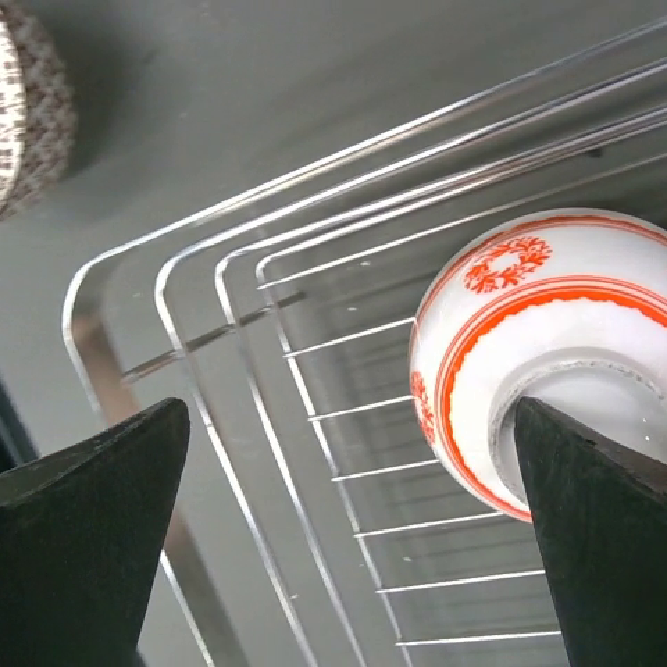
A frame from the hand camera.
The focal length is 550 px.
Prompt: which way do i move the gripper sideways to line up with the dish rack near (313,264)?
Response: left

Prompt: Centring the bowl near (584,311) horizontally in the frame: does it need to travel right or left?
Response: left

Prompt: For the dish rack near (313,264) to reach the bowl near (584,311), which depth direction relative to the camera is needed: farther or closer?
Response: closer

